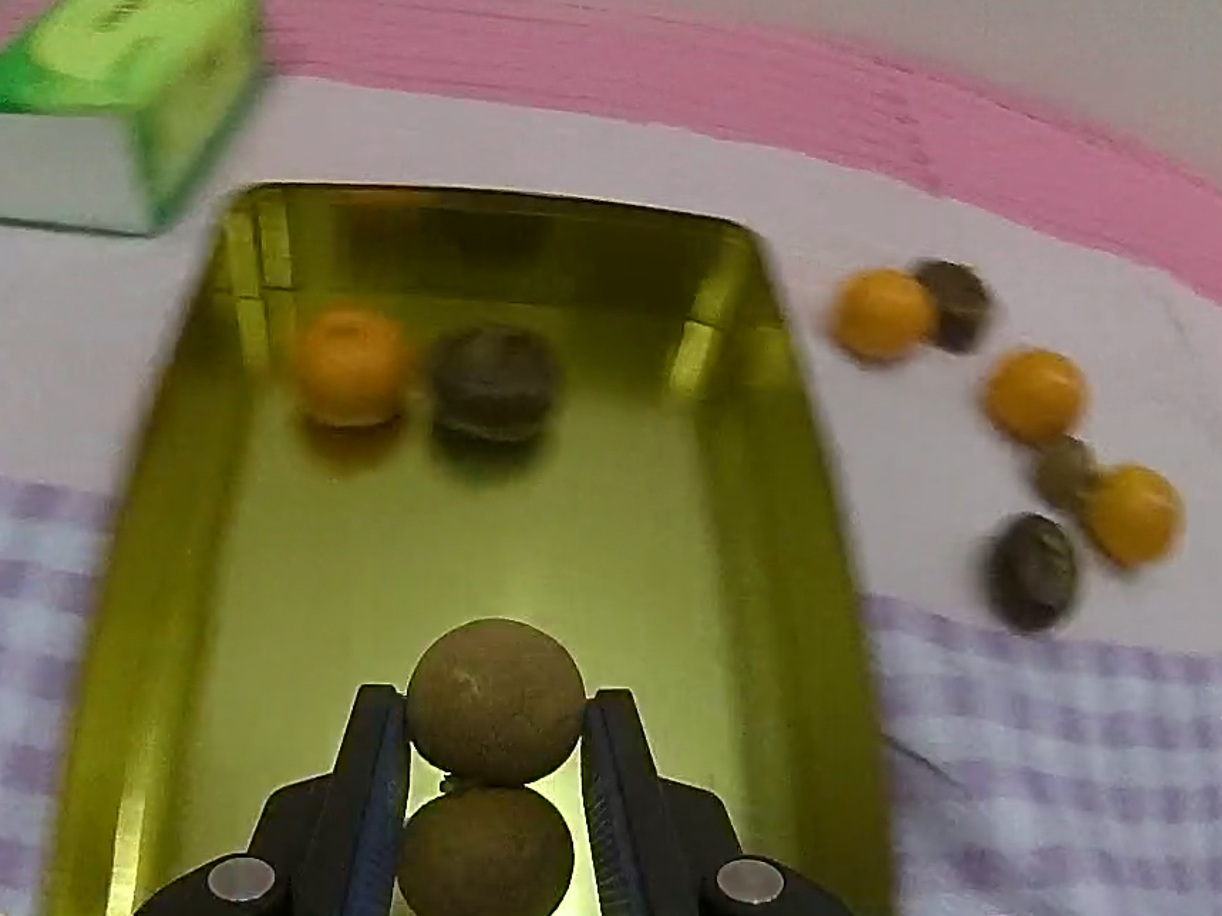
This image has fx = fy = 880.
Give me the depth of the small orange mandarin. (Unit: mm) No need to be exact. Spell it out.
two hundred eighty-six millimetres
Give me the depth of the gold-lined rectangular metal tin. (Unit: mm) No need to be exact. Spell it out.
two hundred fifty millimetres
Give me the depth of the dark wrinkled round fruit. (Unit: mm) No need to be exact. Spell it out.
two hundred eighty-nine millimetres
